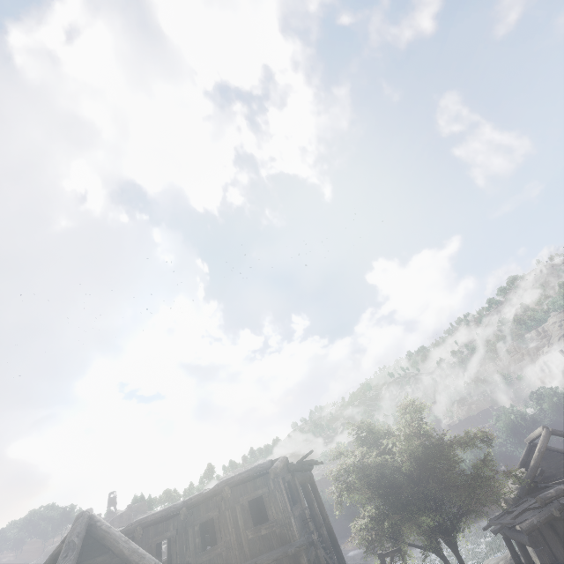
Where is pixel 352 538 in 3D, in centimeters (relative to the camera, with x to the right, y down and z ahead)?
(561, 2024, 2230)

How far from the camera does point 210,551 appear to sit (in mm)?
11516

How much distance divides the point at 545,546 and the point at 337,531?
55351mm

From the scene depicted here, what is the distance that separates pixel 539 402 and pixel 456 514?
5391 cm

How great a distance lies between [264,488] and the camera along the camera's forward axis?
39.8 ft

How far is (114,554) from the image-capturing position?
27.4ft

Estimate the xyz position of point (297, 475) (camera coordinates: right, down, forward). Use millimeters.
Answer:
(779, 9769, 14242)

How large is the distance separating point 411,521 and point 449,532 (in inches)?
104

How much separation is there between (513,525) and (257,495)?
1558 centimetres

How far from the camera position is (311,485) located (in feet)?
56.6

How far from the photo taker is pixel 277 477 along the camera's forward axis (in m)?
12.3

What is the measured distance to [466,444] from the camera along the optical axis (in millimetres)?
20203

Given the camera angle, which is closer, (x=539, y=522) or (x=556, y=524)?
(x=539, y=522)

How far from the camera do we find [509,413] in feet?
175

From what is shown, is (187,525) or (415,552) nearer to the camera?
(187,525)

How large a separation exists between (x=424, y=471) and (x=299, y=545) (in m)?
16.0

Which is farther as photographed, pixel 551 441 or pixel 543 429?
pixel 551 441

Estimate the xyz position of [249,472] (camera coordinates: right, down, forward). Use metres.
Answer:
(-1.44, 8.55, 12.63)

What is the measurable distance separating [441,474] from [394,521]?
16.4 ft

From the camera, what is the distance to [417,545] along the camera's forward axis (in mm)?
20641

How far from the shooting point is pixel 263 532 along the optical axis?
11.3 m

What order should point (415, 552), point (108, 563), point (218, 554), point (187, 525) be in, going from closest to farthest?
point (108, 563), point (218, 554), point (187, 525), point (415, 552)

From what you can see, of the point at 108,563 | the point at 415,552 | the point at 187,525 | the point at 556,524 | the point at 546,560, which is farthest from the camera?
the point at 415,552
